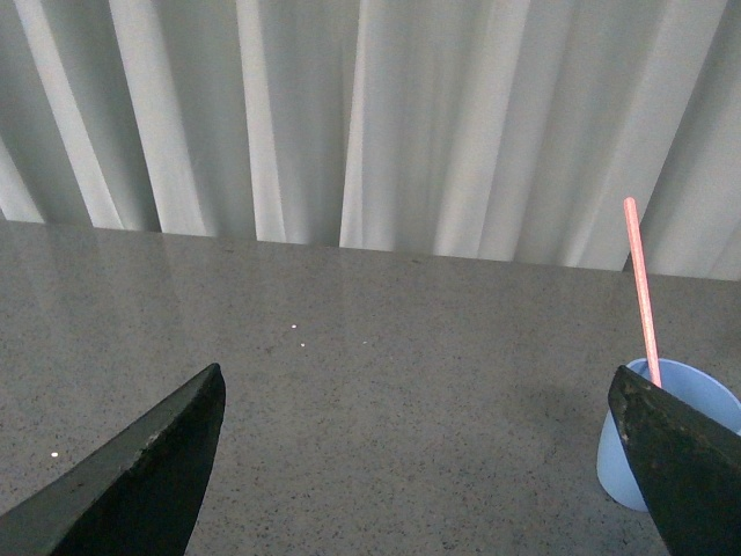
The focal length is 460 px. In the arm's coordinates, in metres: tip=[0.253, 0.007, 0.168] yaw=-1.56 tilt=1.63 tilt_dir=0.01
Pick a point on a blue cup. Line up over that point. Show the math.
Blue cup: at (683, 381)
Spot straight below the gripper: below the picture
Error right in the picture ≈ 0.232 m
Error up in the picture ≈ 0.191 m
Picture right, in the arm's axes = (cos(yaw), sin(yaw)) = (cos(-1.56), sin(-1.56)) = (0.011, -1.000)
Picture up, in the arm's axes = (-sin(yaw), cos(yaw)) = (1.000, 0.011)
Move = error right * picture right + error up * picture up = 0.232 * (0.011, -1.000) + 0.191 * (1.000, 0.011) = (0.194, -0.230) m
Target = tip + move = (0.253, 0.007) + (0.194, -0.230) = (0.447, -0.223) m
Distance to move = sqrt(0.194^2 + (-0.230)^2) = 0.301 m
Lined up before moving (within 0.02 m)? 0.301 >= 0.02, so no
